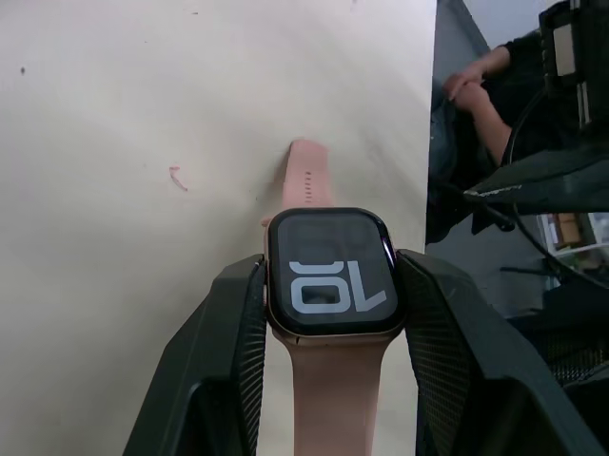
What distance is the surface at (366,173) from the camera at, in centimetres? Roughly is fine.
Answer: Roughly 23 cm
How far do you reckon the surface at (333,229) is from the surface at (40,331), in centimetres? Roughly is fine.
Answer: Roughly 9 cm
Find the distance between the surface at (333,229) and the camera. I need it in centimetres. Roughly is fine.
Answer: Roughly 10 cm
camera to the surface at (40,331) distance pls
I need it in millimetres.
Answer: Roughly 102 mm
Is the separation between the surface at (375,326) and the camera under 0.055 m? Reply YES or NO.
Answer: NO
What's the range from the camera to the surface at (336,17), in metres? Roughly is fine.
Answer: Roughly 0.26 m
